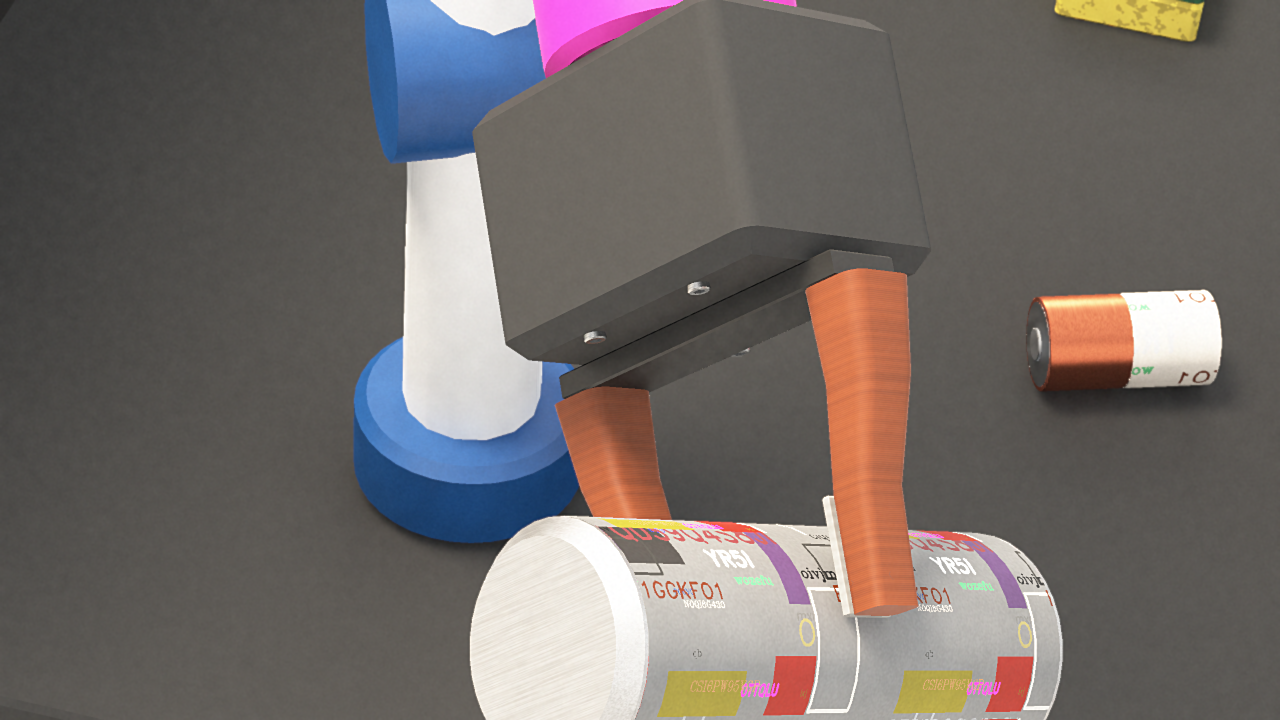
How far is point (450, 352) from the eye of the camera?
100.3cm

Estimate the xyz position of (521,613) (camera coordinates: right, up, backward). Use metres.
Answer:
(-0.024, -0.051, -0.643)

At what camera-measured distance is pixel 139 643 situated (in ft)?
3.28

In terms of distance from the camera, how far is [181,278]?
112.8 centimetres

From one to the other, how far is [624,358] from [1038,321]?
0.42m

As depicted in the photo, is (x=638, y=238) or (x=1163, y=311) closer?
(x=638, y=238)

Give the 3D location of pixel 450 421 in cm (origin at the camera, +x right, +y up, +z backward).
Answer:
(-6.1, -2.0, -102.3)

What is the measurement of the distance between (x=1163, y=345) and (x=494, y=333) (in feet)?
0.81

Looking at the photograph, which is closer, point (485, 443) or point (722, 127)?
point (722, 127)

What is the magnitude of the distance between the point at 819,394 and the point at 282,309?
0.627ft

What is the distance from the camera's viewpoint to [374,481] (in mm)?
1038

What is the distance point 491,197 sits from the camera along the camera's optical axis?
2.355 feet

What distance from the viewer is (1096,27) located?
1.28m

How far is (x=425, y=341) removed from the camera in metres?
1.01

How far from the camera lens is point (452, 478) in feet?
3.34

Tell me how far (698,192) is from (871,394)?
56mm

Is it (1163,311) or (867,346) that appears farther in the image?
(1163,311)
